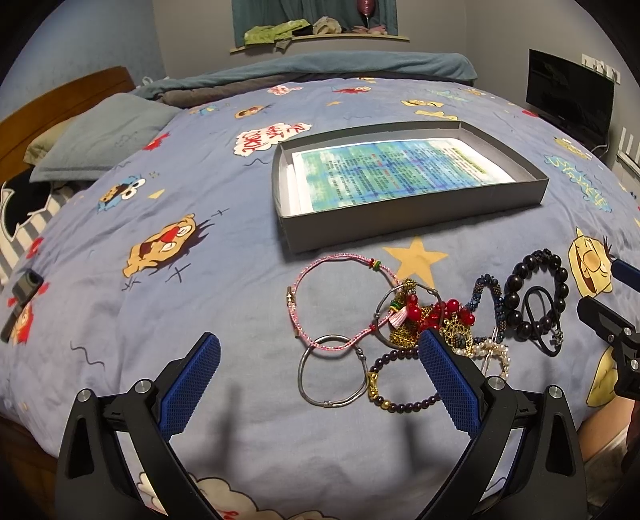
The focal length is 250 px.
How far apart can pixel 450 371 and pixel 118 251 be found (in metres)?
0.348

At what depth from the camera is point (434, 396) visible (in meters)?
0.132

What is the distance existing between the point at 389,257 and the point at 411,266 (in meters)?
0.018

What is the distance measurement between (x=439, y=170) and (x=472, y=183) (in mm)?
44

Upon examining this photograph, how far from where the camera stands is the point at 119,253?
0.757 feet

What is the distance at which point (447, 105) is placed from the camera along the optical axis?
19.93 inches

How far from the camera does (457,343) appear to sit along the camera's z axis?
0.147 meters

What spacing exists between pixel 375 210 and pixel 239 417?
0.171 meters

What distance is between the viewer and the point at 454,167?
10.31 inches

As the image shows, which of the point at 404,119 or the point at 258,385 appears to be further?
the point at 404,119

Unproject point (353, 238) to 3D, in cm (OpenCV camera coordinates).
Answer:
(2.6, -2.1, 19.4)

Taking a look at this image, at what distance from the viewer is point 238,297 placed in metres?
0.173

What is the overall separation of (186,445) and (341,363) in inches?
4.85

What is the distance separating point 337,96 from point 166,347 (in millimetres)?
751

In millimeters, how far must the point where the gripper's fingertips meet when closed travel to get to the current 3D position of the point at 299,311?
40

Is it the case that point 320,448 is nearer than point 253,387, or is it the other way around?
point 320,448

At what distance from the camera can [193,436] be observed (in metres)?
0.117

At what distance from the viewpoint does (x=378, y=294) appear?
0.170m

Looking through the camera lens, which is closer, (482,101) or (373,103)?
(373,103)

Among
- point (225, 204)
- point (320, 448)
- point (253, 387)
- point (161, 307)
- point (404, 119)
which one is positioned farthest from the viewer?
point (404, 119)

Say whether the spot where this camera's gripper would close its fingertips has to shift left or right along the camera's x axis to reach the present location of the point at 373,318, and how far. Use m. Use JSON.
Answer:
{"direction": "right", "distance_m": 0.037}

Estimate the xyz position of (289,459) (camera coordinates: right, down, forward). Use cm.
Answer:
(-1.8, 11.6, 11.2)

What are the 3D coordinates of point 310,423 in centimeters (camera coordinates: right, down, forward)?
(-0.6, 9.8, 12.9)

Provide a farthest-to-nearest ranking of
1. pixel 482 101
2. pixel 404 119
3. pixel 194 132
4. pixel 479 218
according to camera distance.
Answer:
pixel 482 101, pixel 194 132, pixel 404 119, pixel 479 218

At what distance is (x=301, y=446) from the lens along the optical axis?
118mm

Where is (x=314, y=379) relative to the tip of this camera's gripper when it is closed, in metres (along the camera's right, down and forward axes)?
(-0.003, 0.038, 0.014)

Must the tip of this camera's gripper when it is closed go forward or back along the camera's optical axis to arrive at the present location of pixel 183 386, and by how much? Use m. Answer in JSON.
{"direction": "back", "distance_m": 0.060}
